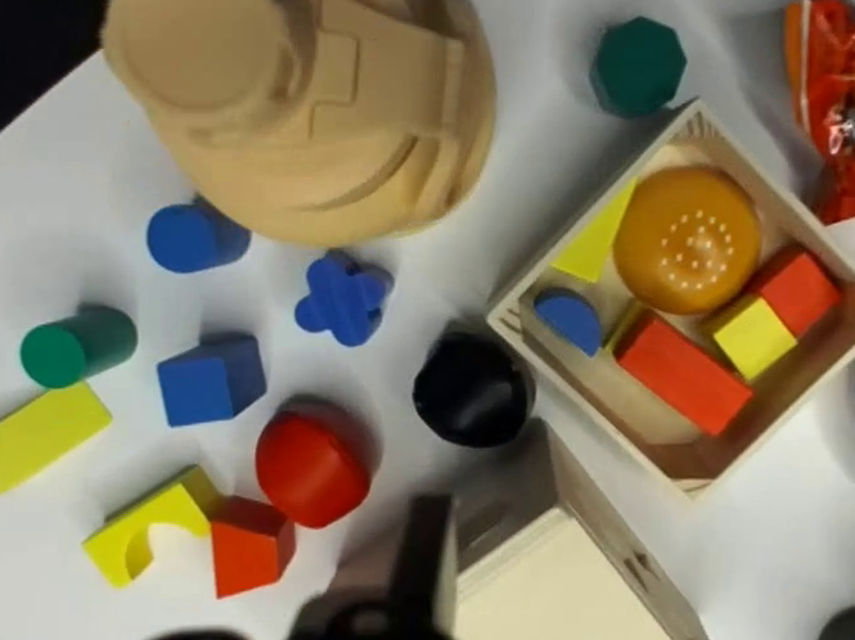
If columns are counted from the image's right edge, is the blue cylinder at pixel 198,239's column number minus the blue half-round block at pixel 570,323's positive or negative?
Answer:
positive
If the image were flipped left-to-right, on which side of the blue flower-shaped block at pixel 346,298 would the blue half-round block at pixel 570,323 be, left or right?
Answer:
left
Which is horizontally closer to the left edge of the image, the blue cylinder at pixel 198,239 or the blue flower-shaped block at pixel 346,298?
Answer:
the blue cylinder
The blue rectangular block at pixel 212,381 would fall on which page of a book spread, left or right, if the image is printed mirrored?
Answer:
right
